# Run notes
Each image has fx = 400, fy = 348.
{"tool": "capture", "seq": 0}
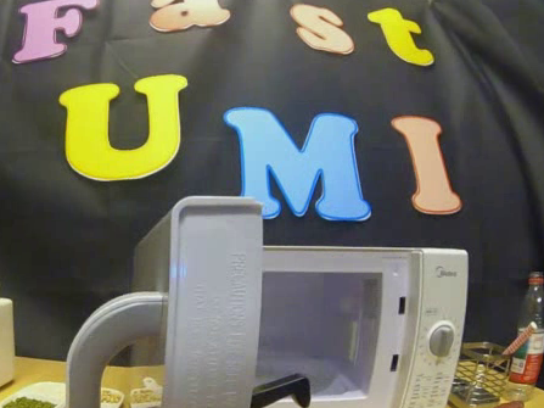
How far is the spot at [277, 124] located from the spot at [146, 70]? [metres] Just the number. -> 0.363
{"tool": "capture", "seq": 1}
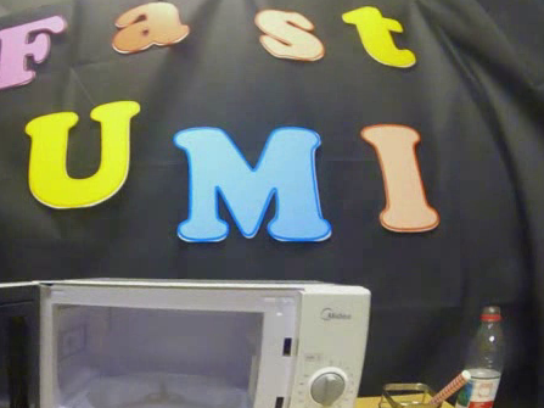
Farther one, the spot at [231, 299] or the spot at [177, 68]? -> spot at [177, 68]
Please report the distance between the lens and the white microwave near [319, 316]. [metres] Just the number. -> 0.382
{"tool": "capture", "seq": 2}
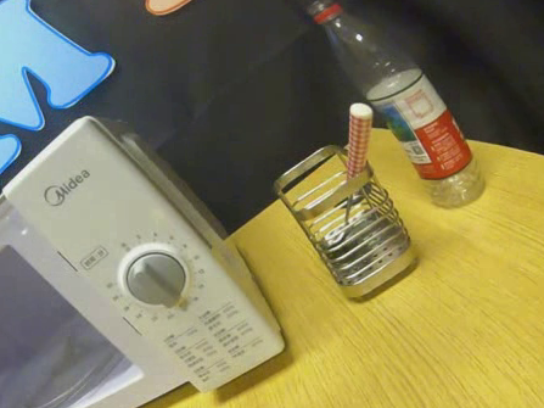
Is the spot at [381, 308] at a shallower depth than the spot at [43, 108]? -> yes
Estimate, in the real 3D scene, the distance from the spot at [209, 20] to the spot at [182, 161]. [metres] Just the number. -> 0.297
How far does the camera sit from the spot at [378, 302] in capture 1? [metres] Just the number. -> 0.818
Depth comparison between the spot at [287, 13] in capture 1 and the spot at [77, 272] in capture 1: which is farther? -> spot at [287, 13] in capture 1
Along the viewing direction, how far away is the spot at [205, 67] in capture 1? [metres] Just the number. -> 0.995
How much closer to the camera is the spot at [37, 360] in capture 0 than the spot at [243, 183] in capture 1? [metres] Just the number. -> 0.252
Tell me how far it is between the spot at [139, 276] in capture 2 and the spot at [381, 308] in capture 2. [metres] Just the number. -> 0.178
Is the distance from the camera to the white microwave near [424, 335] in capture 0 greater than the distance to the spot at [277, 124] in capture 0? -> no
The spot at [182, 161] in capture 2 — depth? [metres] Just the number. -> 0.639
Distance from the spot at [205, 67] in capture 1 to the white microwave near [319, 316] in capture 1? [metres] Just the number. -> 0.830
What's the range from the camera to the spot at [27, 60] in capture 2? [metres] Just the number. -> 0.568
